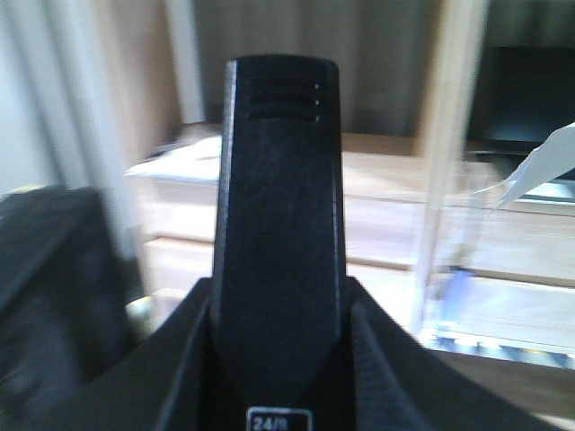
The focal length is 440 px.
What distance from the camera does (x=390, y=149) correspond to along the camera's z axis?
100.2cm

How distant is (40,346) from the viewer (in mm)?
877

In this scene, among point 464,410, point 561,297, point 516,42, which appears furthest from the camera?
point 516,42

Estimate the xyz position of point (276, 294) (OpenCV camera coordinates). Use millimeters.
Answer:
(0, 23, 102)

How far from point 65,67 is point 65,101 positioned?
8.7cm

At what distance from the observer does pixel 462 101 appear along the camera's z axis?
2.324ft

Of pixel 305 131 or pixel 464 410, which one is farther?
pixel 305 131

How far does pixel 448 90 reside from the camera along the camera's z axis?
0.70m

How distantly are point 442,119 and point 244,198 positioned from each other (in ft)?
2.27

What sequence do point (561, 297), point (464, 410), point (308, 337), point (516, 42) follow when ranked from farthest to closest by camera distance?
point (516, 42), point (561, 297), point (308, 337), point (464, 410)

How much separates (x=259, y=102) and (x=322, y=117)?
17 millimetres

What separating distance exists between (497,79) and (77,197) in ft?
3.22

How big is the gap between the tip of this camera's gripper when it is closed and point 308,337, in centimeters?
2.2

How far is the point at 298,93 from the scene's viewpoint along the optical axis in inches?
4.61

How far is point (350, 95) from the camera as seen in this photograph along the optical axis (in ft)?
3.64

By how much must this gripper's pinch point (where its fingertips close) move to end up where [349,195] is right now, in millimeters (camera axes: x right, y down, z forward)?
(134, -33, 700)

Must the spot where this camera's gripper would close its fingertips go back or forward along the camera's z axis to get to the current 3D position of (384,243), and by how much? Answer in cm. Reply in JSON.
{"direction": "forward", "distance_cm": 74.5}

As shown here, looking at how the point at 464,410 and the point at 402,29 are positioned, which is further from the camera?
the point at 402,29

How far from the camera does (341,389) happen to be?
0.10m

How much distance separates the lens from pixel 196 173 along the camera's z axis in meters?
0.88

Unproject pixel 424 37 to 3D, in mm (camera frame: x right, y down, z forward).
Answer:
(333, -360, 1003)

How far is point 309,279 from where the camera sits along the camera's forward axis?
0.340ft

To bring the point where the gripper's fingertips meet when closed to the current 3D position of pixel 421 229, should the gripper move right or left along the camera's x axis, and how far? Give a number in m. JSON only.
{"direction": "right", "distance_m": 0.272}

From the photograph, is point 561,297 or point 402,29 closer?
point 561,297

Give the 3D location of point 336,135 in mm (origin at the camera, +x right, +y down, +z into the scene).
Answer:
(16, -16, 117)

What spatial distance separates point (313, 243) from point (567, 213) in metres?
0.83

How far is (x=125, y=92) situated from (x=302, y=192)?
32.96 inches
